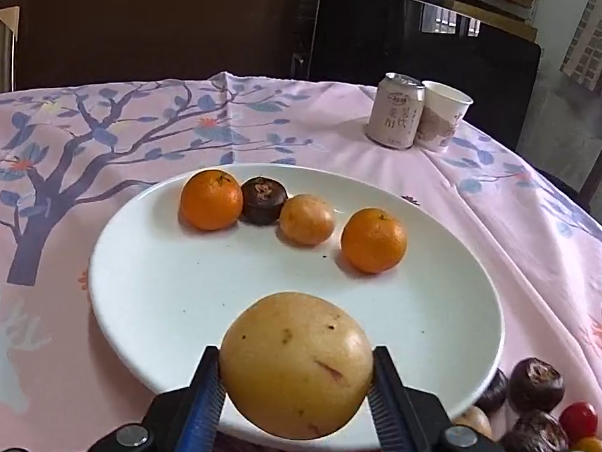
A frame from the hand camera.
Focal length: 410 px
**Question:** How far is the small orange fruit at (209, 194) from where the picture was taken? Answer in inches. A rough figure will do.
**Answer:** 11 in.

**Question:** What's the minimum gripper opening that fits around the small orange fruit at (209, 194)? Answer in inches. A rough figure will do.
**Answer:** 2 in.

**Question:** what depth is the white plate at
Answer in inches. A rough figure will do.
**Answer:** 10 in.

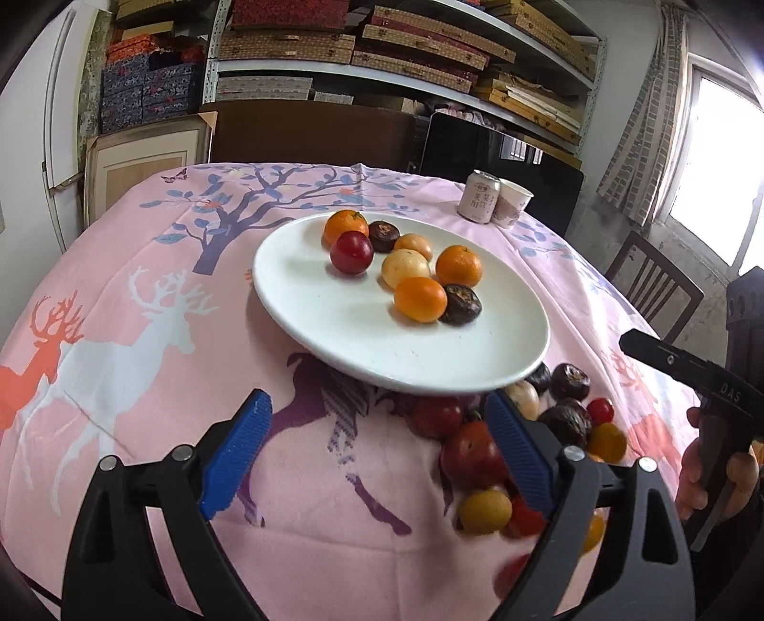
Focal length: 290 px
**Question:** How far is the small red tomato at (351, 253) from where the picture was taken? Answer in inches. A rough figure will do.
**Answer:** 10 in.

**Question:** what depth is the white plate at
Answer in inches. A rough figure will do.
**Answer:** 9 in.

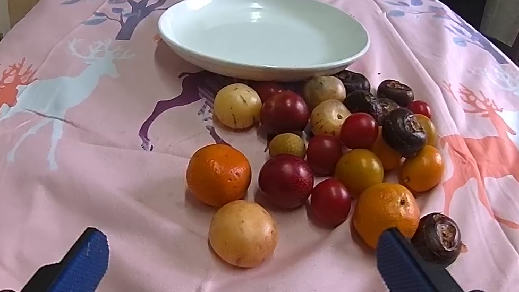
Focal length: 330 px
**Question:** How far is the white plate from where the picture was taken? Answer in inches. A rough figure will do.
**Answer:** 16 in.

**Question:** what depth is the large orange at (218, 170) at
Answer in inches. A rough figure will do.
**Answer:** 8 in.

